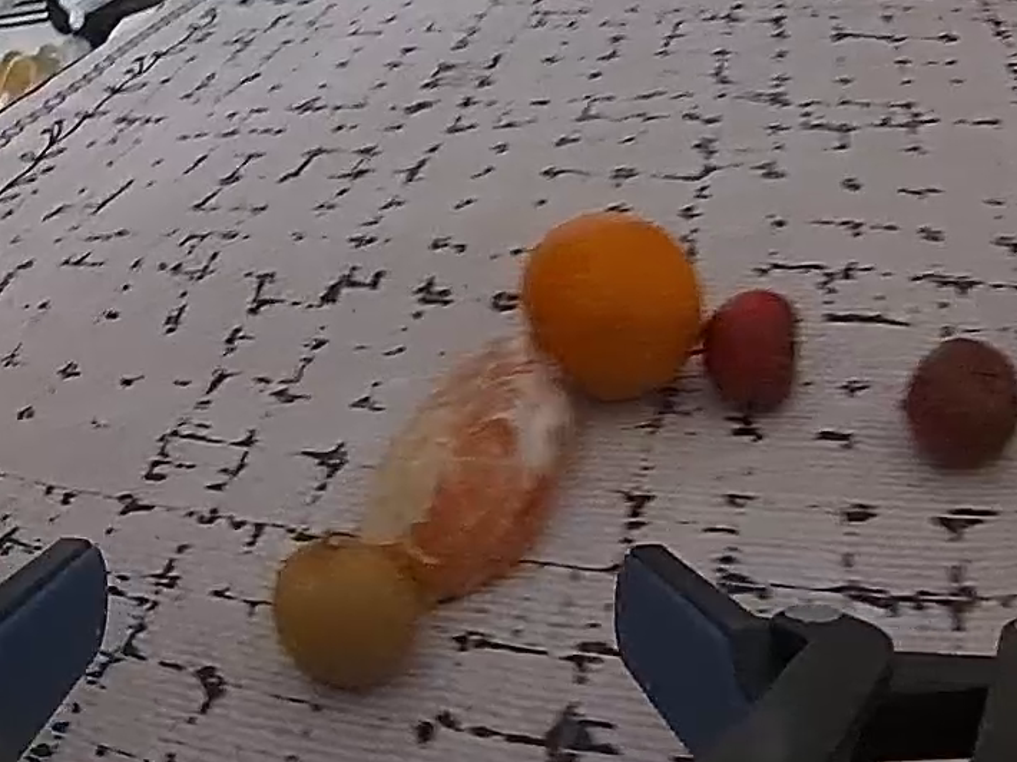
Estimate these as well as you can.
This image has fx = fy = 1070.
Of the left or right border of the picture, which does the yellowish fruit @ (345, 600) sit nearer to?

left

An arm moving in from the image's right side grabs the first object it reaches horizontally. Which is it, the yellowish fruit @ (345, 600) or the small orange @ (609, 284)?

the small orange

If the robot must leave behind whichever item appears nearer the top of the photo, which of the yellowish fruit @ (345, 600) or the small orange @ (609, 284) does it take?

the yellowish fruit

